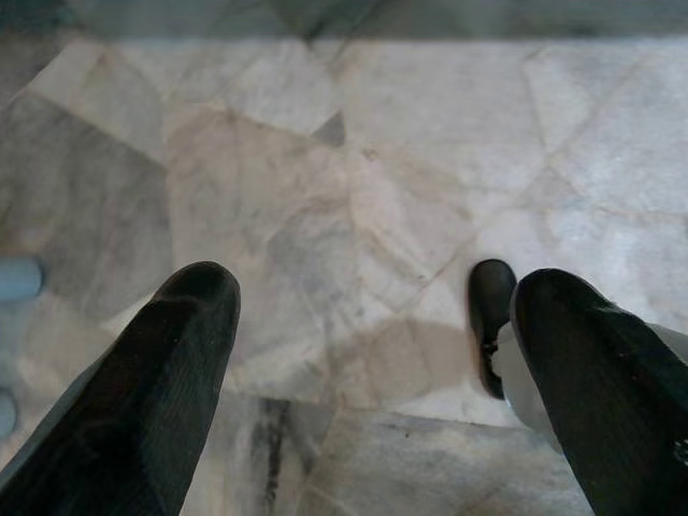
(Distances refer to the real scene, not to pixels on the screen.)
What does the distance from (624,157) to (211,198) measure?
0.624m

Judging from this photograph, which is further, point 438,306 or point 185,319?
point 438,306

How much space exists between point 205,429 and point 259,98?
0.704 m

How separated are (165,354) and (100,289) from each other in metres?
0.872

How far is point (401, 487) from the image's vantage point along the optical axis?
66.2 cm

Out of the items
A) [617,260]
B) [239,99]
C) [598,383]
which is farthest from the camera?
[239,99]

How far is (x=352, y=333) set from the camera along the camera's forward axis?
67.6 cm

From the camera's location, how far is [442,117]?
64.4 centimetres

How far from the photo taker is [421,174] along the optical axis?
651mm

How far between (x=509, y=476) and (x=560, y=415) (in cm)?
64.6

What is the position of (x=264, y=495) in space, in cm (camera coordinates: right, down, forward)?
(-13.3, 38.8, 71.4)

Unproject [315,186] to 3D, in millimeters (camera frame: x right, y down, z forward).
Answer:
(-48, -115, 688)

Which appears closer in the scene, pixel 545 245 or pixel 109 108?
pixel 545 245

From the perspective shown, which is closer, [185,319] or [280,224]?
[185,319]

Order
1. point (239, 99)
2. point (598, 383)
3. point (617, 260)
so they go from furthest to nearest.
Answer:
point (239, 99)
point (617, 260)
point (598, 383)

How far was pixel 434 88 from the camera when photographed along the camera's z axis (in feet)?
2.120

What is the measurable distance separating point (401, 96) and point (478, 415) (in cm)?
48.8

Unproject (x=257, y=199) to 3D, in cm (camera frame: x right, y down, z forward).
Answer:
(-14.5, -9.7, 71.1)

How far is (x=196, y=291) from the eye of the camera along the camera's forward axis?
85 millimetres

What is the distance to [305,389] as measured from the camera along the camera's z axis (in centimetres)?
69.4

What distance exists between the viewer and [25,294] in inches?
33.75

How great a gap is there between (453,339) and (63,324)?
0.737 meters

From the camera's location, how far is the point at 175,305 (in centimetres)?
7.8
